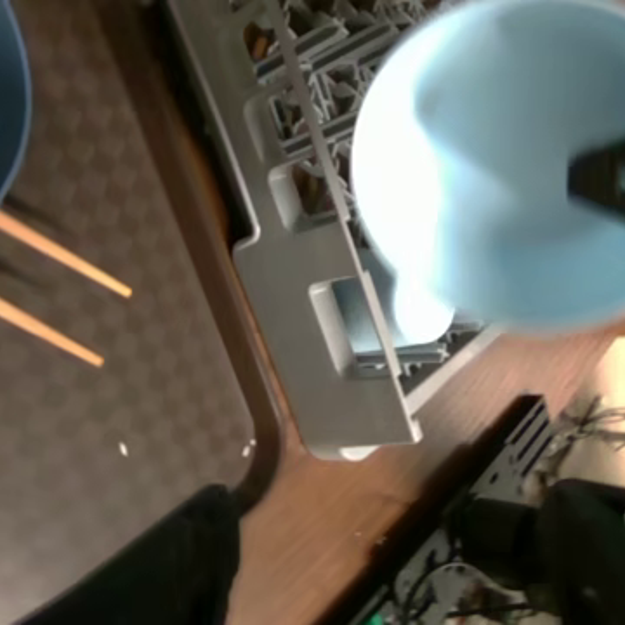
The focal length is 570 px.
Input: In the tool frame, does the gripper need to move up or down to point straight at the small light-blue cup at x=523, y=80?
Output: up
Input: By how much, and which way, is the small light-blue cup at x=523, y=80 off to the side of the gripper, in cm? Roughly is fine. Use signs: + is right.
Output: 5
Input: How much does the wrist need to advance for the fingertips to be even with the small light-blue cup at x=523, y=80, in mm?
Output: 143
